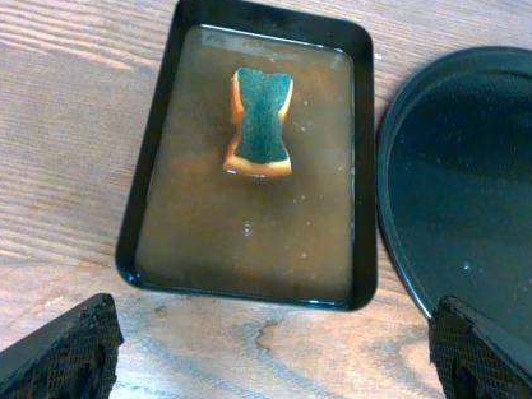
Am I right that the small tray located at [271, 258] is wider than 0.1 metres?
yes
